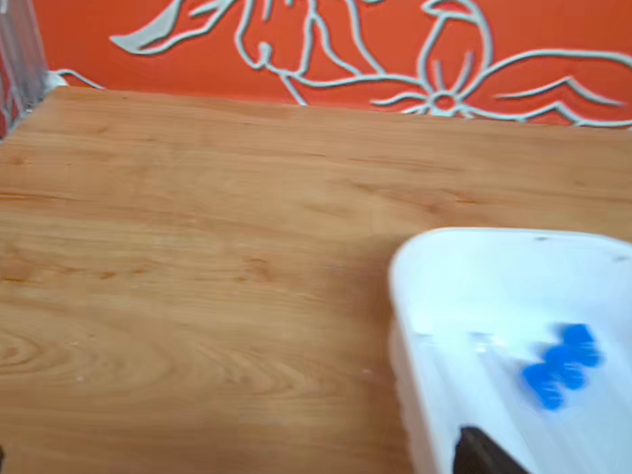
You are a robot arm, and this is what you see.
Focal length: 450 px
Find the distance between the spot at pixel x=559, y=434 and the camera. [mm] Approximately 277 mm.
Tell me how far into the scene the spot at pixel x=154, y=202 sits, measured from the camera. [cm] Approximately 37.8 cm.
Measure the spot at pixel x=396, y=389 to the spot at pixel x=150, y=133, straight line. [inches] Approximately 13.1 in.
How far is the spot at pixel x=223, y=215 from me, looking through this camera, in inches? Approximately 14.8 in.
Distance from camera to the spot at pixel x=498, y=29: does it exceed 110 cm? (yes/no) No.
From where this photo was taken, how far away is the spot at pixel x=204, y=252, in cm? Approximately 34.4 cm.
